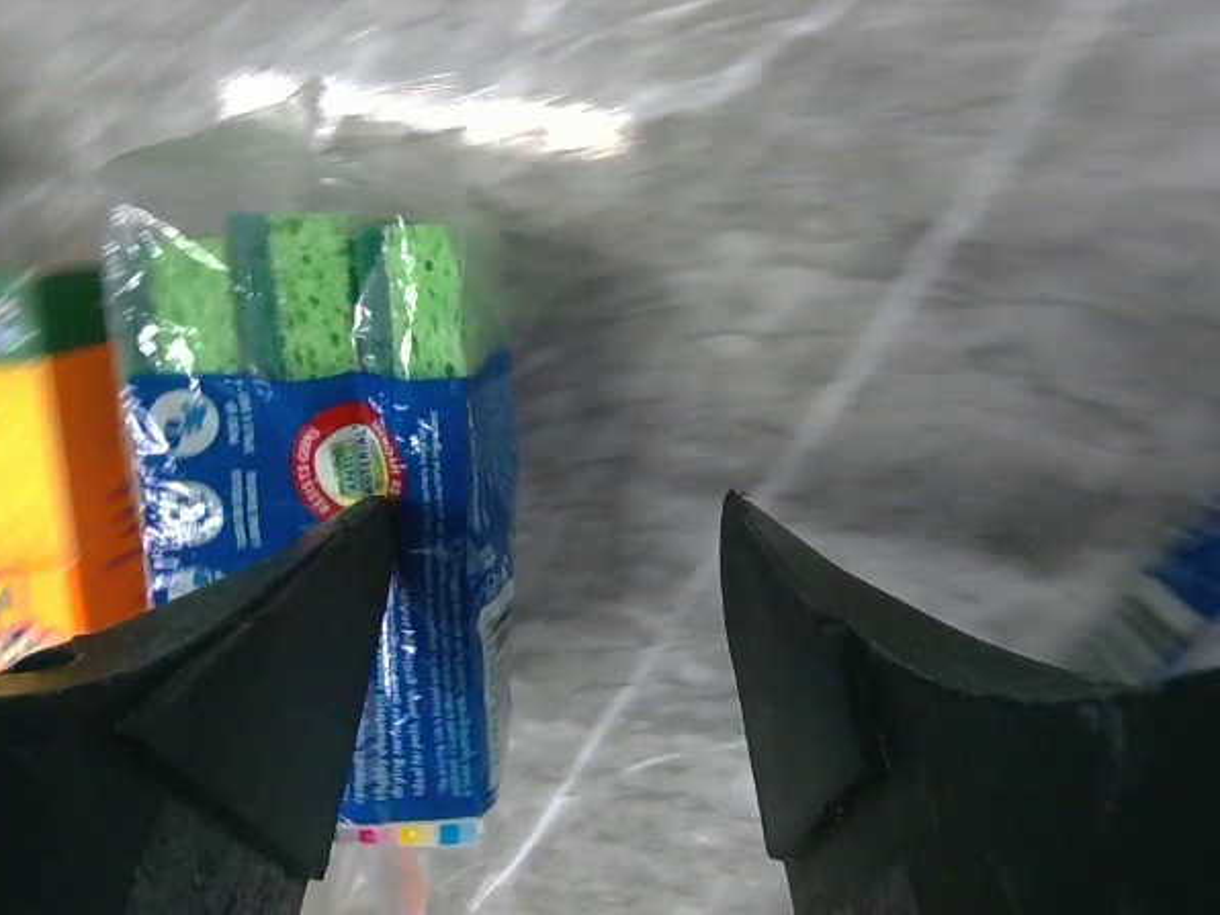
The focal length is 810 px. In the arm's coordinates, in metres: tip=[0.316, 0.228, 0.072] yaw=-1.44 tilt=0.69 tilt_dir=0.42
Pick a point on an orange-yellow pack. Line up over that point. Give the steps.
Orange-yellow pack: pixel (25, 547)
Where the gripper would land: (617, 438)
Error right in the image ~ -0.114 m
Error up in the image ~ -0.013 m
Image right, in the arm's axes = (cos(yaw), sin(yaw)) = (cos(-1.44), sin(-1.44)) = (0.130, -0.991)
Image up, in the arm's axes = (-sin(yaw), cos(yaw)) = (0.991, 0.130)
Move = error right * image right + error up * image up = -0.114 * (0.130, -0.991) + (-0.013) * (0.991, 0.130) = (-0.028, 0.111) m
Target = tip + move = (0.316, 0.228) + (-0.028, 0.111) = (0.288, 0.339) m
Distance to move = sqrt((-0.028)**2 + 0.111**2) = 0.114 m
Already lined up (within 0.02 m)? 0.114 >= 0.02, so no
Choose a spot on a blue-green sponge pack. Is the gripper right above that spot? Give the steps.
Blue-green sponge pack: pixel (312, 357)
Where the gripper would land: (617, 438)
Error right in the image ~ -0.040 m
Error up in the image ~ 0.031 m
Image right, in the arm's axes = (cos(yaw), sin(yaw)) = (cos(-1.44), sin(-1.44)) = (0.130, -0.991)
Image up, in the arm's axes = (-sin(yaw), cos(yaw)) = (0.991, 0.130)
Move = error right * image right + error up * image up = -0.040 * (0.130, -0.991) + 0.031 * (0.991, 0.130) = (0.026, 0.044) m
Target = tip + move = (0.316, 0.228) + (0.026, 0.044) = (0.342, 0.272) m
Distance to move = sqrt(0.026**2 + 0.044**2) = 0.051 m
Lined up (within 0.02 m)? 0.051 >= 0.02, so no
